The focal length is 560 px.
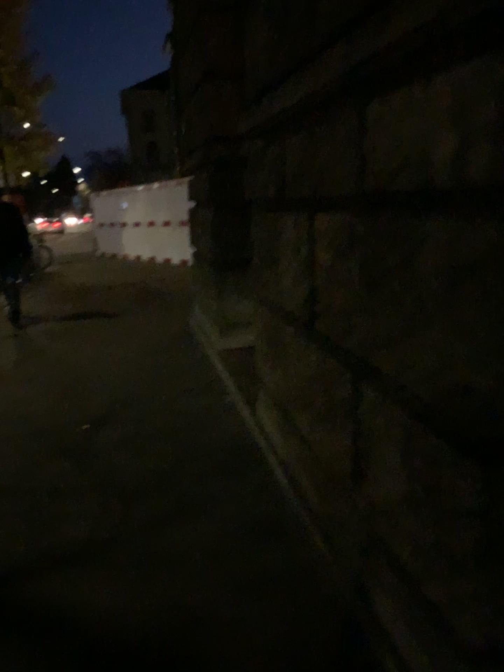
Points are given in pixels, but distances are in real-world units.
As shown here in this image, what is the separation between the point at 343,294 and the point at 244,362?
2497mm

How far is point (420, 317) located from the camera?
1388 mm

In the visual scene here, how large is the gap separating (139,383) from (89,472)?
5.11 feet

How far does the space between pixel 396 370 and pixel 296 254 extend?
0.97m

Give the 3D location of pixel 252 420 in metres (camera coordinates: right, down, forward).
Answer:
(0.01, 0.57, 3.52)

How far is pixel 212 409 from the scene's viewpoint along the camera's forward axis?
12.6 feet

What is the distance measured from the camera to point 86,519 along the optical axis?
2537 millimetres

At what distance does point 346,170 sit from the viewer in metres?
1.82

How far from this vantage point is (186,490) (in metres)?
2.74

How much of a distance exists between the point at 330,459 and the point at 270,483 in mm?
677

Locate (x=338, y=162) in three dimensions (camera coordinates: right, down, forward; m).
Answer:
(0.30, -0.56, 1.89)

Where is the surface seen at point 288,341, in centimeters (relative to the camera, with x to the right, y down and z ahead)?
(18, 6, 263)

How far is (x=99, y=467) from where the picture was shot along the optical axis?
3055 mm

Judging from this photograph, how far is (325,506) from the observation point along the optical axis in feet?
7.43

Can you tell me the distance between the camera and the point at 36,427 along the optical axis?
145 inches

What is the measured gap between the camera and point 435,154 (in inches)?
50.0
